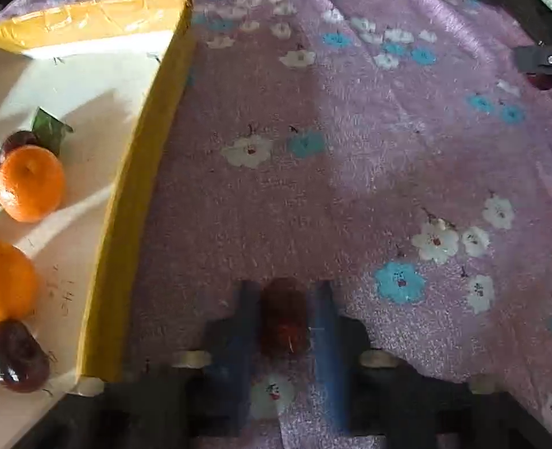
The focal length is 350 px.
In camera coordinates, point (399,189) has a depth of 177 millimetres.
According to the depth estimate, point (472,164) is 190 millimetres from the camera.
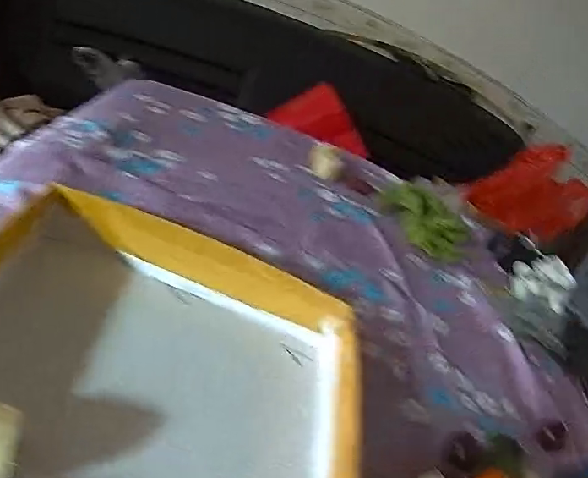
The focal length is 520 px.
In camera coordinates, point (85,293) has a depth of 313 millimetres.
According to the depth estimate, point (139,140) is 552 millimetres from the camera.
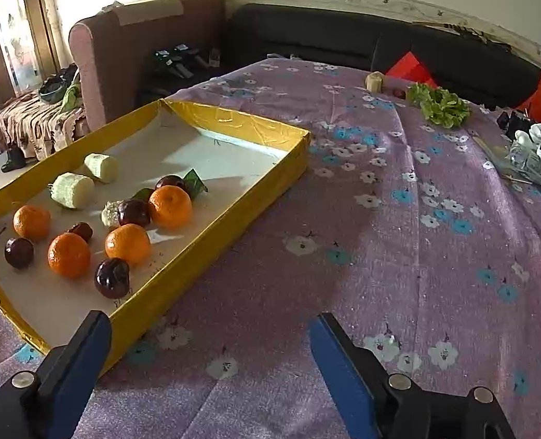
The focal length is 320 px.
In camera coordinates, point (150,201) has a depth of 253 millimetres.
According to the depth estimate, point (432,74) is 1250 millimetres from the camera.
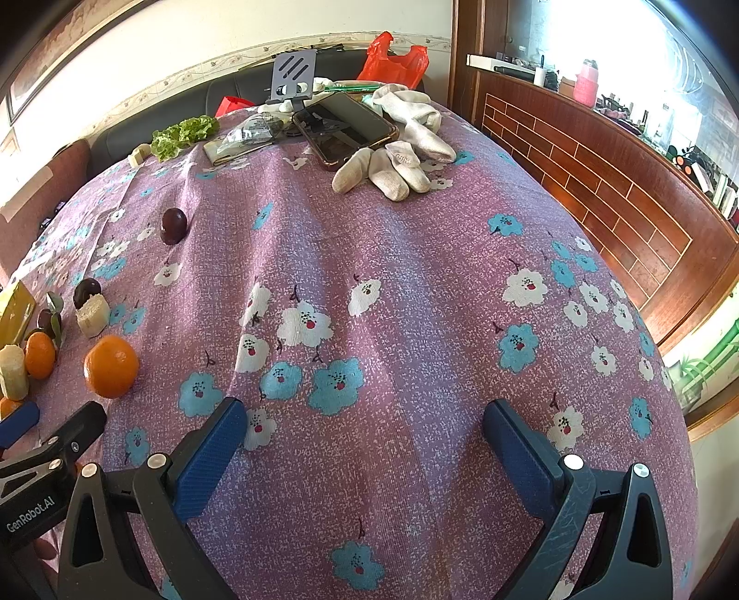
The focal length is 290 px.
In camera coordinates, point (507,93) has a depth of 696 millimetres.
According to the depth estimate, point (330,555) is 75 millimetres from the camera.
